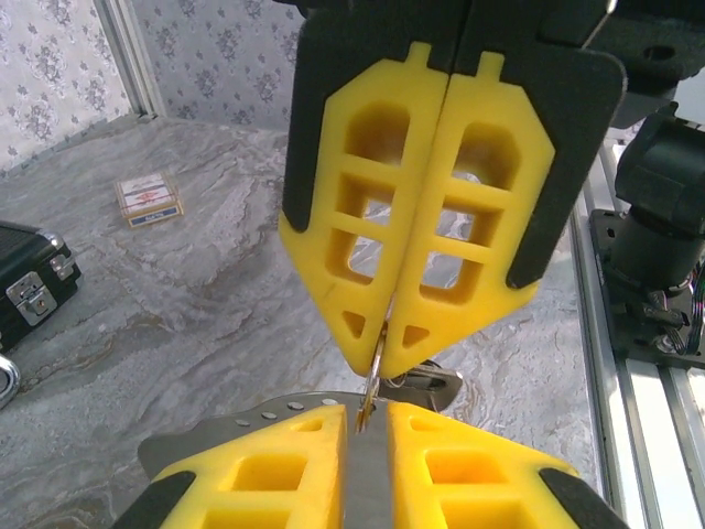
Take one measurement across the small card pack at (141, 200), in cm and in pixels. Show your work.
Physical size ~ 6.2 cm
Edges: (120, 206), (176, 192)
Size in the image = sqrt((176 - 120)**2 + (206 - 192)**2) = 58 px
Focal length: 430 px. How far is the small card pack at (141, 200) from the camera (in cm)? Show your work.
Depth = focal length * physical size / size in the image = 430 * 6.2 / 58 = 46.0 cm
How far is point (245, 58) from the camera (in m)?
0.706
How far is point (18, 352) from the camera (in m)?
0.342
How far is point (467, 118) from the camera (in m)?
0.070
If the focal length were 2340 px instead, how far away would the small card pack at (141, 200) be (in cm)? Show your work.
Depth = focal length * physical size / size in the image = 2340 * 6.2 / 58 = 250.1 cm
